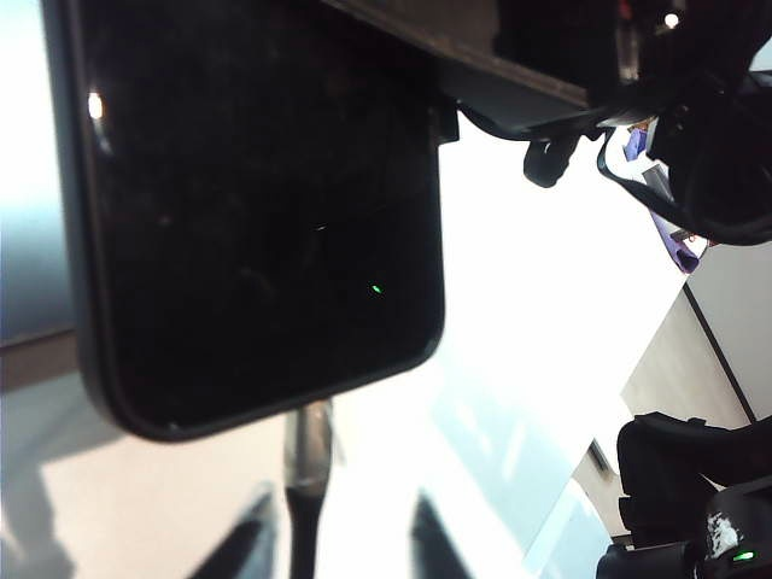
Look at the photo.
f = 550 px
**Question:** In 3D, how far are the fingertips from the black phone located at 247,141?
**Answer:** 66 mm.

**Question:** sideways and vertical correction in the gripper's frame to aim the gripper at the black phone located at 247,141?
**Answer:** Left: 17 mm, then up: 55 mm.

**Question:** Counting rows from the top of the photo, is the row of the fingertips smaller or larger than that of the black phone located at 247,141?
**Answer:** Larger.

